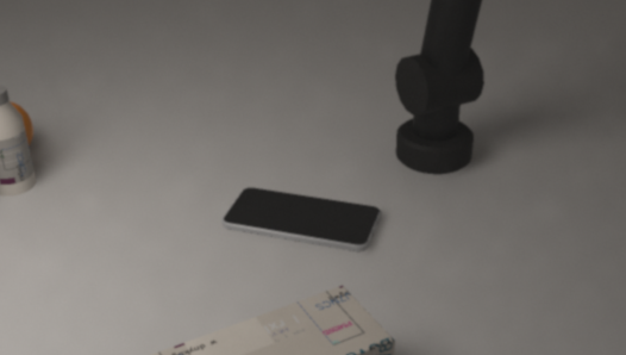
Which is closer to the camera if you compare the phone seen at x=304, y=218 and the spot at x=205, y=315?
the spot at x=205, y=315
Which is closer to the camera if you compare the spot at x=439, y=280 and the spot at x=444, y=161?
the spot at x=439, y=280
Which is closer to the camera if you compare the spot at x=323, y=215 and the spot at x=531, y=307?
the spot at x=531, y=307
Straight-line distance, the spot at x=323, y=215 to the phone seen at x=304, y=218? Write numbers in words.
two centimetres
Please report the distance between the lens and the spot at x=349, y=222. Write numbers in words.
eighty-three centimetres
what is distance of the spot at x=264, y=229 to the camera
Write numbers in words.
eighty-two centimetres
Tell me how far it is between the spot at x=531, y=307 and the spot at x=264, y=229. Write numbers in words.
twenty-seven centimetres
